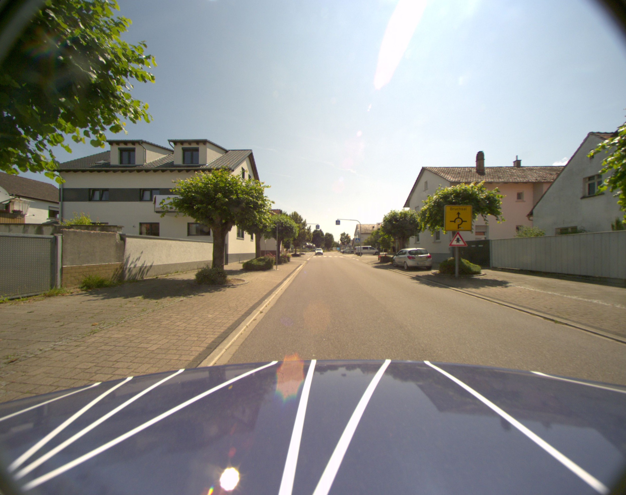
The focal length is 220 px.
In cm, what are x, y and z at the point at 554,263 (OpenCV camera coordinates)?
(1108, 64, 1015)

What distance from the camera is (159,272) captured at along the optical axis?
10.2 metres

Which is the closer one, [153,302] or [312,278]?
[153,302]

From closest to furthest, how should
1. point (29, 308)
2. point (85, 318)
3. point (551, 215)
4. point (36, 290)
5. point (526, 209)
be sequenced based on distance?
point (85, 318)
point (29, 308)
point (36, 290)
point (551, 215)
point (526, 209)

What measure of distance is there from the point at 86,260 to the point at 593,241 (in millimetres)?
18360

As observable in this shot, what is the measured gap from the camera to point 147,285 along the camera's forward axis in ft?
28.0

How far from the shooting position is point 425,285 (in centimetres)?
957

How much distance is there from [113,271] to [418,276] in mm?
13723

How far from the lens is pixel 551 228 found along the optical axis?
12844mm

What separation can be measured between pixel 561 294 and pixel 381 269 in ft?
31.9

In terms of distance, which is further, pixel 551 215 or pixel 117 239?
pixel 551 215

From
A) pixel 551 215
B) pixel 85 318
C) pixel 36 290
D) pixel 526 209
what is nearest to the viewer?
pixel 85 318

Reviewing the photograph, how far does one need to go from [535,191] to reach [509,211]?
100 inches

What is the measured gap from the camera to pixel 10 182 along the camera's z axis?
11.5 ft

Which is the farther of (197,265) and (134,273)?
(197,265)

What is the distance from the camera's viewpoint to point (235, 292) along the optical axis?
26.1 ft

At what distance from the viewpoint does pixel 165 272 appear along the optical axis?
34.8ft

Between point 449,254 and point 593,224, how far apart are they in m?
8.03

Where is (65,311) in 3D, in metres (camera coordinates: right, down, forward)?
(-5.93, 1.45, 5.23)

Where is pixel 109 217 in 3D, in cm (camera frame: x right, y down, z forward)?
(-1686, -267, 1809)

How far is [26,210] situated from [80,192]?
30.6 feet

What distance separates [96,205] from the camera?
18.1 m

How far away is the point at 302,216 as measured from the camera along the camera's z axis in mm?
40828
